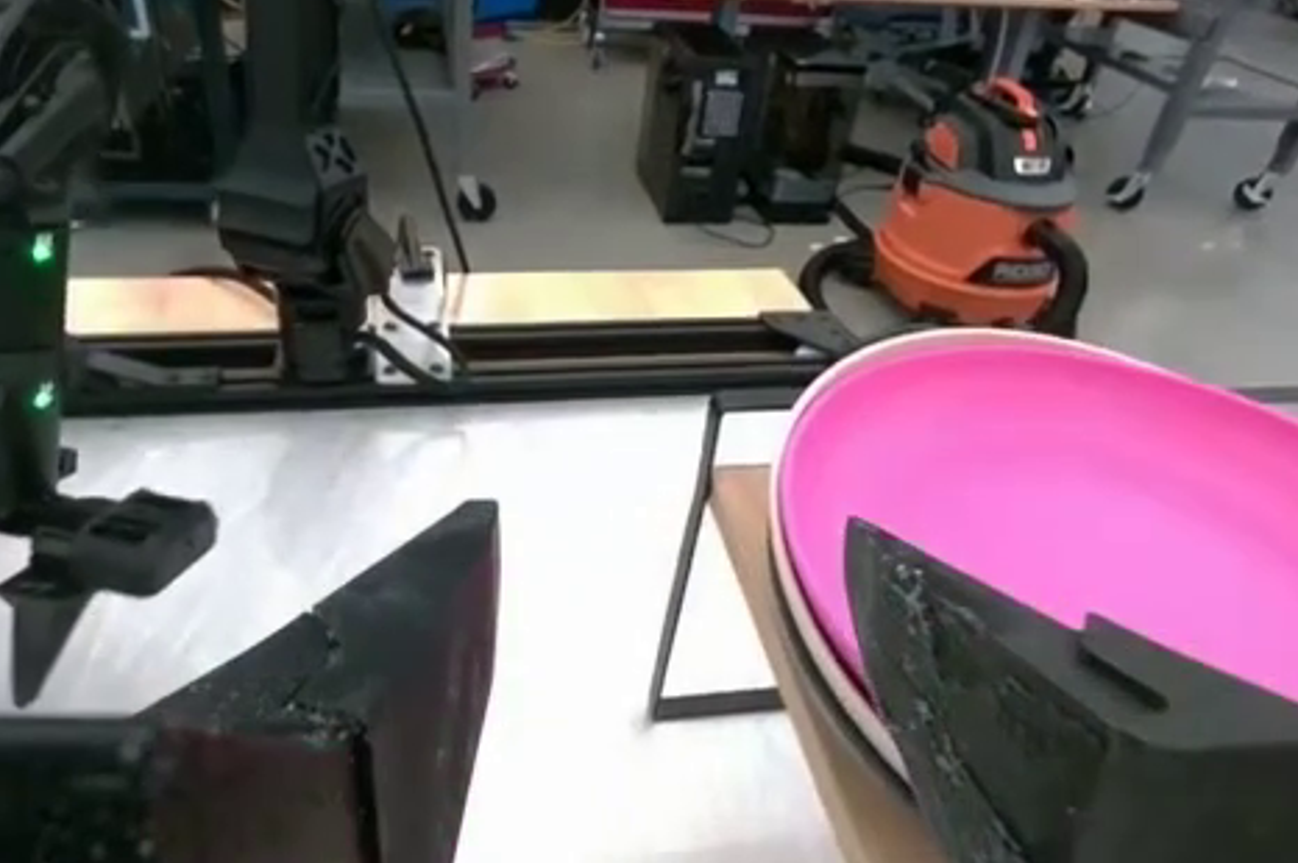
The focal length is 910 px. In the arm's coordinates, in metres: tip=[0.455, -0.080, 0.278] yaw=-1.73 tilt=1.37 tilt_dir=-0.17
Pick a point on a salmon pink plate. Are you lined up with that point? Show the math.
Salmon pink plate: at (1121, 494)
Where the gripper would land if lowered straight down: below the image
Offset right in the image ≈ 0.172 m
Offset up in the image ≈ 0.144 m
Image right, in the arm's axes = (cos(yaw), sin(yaw)) = (cos(-1.73), sin(-1.73)) = (-0.159, -0.987)
Image up, in the arm's axes = (-sin(yaw), cos(yaw)) = (0.987, -0.159)
Move = offset right × image right + offset up × image up = 0.172 × (-0.159, -0.987) + 0.144 × (0.987, -0.159) = (0.115, -0.193) m
Target = tip + move = (0.455, -0.080) + (0.115, -0.193) = (0.570, -0.273) m
Distance to move = √(0.115² + (-0.193)²) = 0.225 m
Lined up (within 0.02 m)? 0.225 ≥ 0.02, so no
